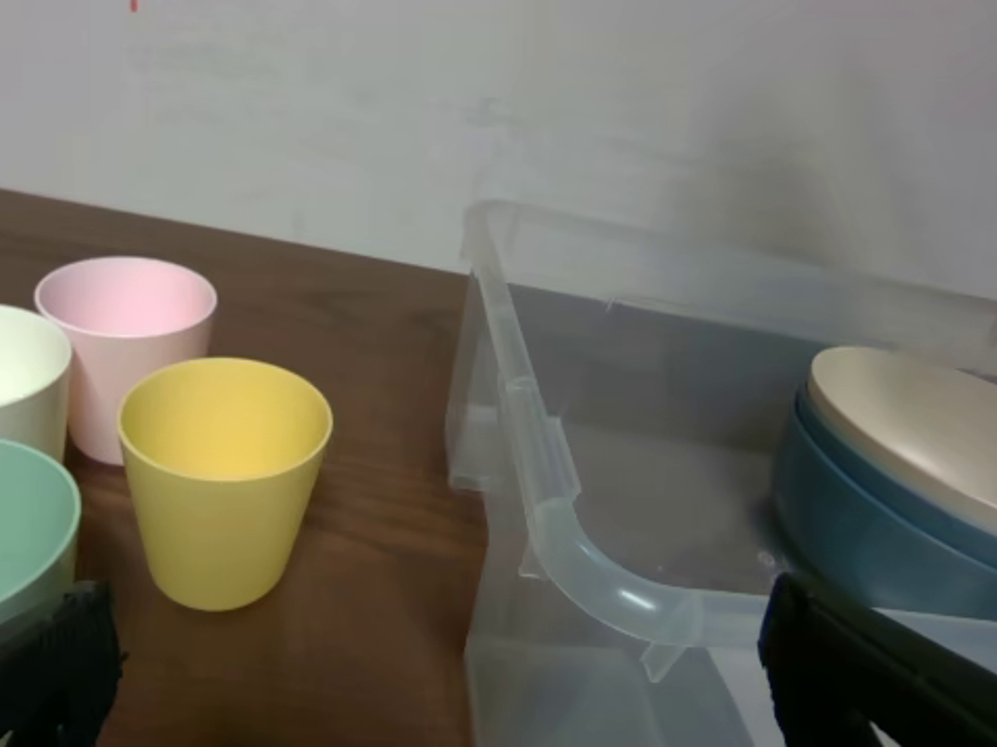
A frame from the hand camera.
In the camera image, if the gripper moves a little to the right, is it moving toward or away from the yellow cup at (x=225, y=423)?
Away from
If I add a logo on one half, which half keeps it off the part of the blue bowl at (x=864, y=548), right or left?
Left
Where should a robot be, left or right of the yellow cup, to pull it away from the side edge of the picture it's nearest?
Right
